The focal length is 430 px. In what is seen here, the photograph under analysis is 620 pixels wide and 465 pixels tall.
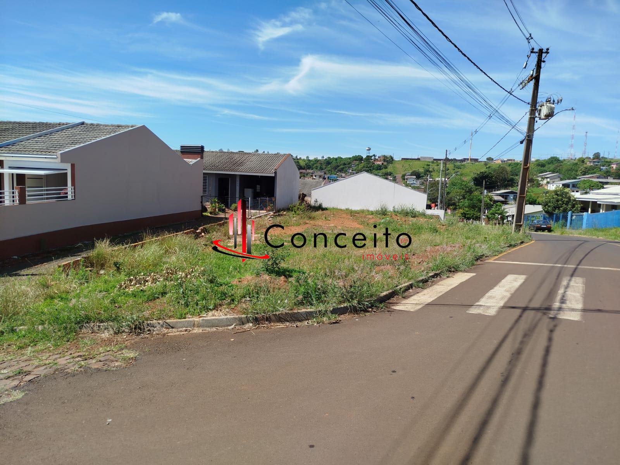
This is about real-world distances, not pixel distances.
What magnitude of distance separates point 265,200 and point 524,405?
29.0 metres

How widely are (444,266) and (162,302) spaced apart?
293 inches

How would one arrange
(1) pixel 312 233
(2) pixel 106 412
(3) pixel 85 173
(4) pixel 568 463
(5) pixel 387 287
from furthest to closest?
(1) pixel 312 233
(3) pixel 85 173
(5) pixel 387 287
(2) pixel 106 412
(4) pixel 568 463

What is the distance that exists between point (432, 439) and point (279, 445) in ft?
4.39

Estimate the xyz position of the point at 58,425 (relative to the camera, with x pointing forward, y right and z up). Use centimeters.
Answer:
(404, -235, -181)

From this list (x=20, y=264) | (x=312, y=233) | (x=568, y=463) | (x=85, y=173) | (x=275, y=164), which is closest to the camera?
(x=568, y=463)

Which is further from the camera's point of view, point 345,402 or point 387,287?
point 387,287

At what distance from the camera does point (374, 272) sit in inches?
398

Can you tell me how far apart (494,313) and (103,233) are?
49.7 feet

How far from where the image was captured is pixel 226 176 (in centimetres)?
3412

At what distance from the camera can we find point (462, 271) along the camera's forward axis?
12195mm

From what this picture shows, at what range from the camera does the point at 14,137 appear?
19.0m

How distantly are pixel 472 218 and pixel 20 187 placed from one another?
2255 inches

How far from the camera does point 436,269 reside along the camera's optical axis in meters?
11.4

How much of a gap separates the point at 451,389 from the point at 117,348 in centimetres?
438

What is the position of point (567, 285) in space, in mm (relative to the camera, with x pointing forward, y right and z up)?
(10391, 6197, -1264)

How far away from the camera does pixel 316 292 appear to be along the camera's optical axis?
8.02 meters

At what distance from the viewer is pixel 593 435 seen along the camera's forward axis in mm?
3830

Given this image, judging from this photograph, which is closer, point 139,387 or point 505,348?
point 139,387

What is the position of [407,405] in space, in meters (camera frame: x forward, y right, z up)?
(4.38, 0.99, -1.75)

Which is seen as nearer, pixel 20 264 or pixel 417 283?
pixel 417 283

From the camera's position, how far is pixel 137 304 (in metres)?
7.41

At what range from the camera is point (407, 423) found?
4031 mm
